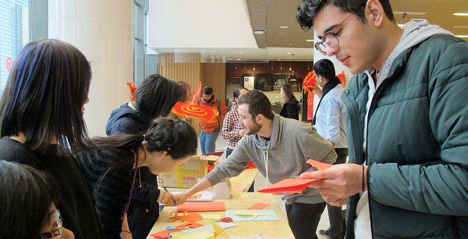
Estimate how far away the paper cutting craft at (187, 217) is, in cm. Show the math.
Edge pixels: (168, 218), (202, 218)
Physical span ≈ 22.9 cm
Apparent span = 202 - 168 = 34 px
Focal length ≈ 350 px
Depth = focal length × physical span / apparent span = 350 × 22.9 / 34 = 235.7 cm
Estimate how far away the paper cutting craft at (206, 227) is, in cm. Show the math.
Edge pixels: (184, 233), (233, 222)
Physical span ≈ 31.1 cm
Apparent span = √((233 - 184)² + (233 - 222)²) = 50 px
Depth = focal length × physical span / apparent span = 350 × 31.1 / 50 = 217.7 cm
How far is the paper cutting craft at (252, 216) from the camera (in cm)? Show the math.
Edge pixels: (225, 215), (277, 214)
Physical span ≈ 35.0 cm
Apparent span = √((277 - 225)² + (215 - 214)²) = 52 px
Depth = focal length × physical span / apparent span = 350 × 35.0 / 52 = 235.6 cm
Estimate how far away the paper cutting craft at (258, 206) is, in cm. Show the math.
Edge pixels: (247, 209), (269, 203)
Physical span ≈ 16.6 cm
Apparent span = √((269 - 247)² + (209 - 203)²) = 23 px
Depth = focal length × physical span / apparent span = 350 × 16.6 / 23 = 252.6 cm
